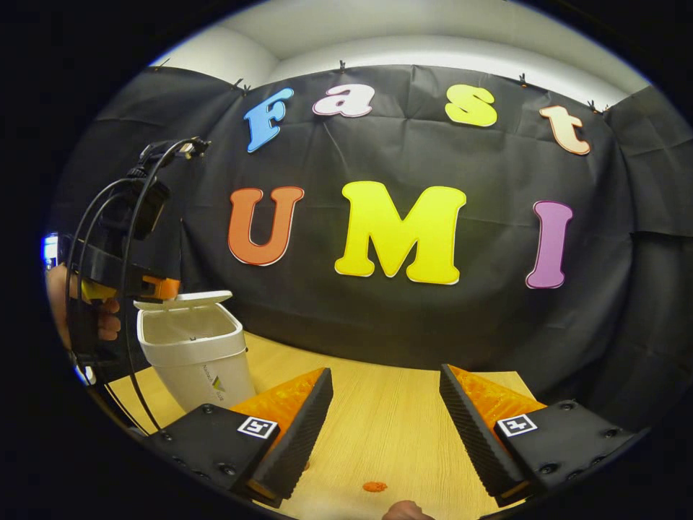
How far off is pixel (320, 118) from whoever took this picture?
Depth: 0.714 m.

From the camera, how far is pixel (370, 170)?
It's 0.647 m away.

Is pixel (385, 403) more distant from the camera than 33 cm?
Yes.

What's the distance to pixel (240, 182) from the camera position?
About 0.766 m.

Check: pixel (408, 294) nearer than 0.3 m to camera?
No.

